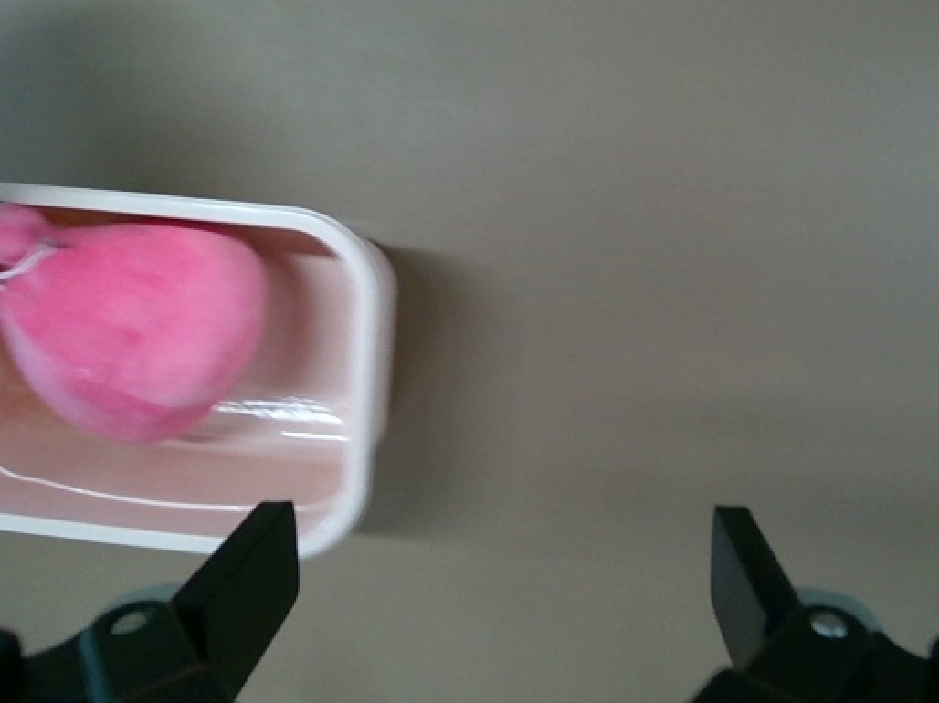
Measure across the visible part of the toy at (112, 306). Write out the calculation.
Physical size ≈ 14.6 cm
Endpoints: (98, 432), (122, 224)
Size in pixels = sqrt((122 - 98)^2 + (432 - 224)^2) = 209 px
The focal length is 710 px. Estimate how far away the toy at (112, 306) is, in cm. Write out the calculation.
Distance from the camera = focal length * physical size / size in pixels = 710 * 14.6 / 209 = 49.6 cm
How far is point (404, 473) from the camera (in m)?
0.61
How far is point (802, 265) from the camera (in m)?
0.58
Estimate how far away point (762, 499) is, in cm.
59.8
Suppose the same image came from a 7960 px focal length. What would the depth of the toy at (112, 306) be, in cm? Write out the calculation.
Distance from the camera = focal length * physical size / size in pixels = 7960 * 14.6 / 209 = 556.1 cm
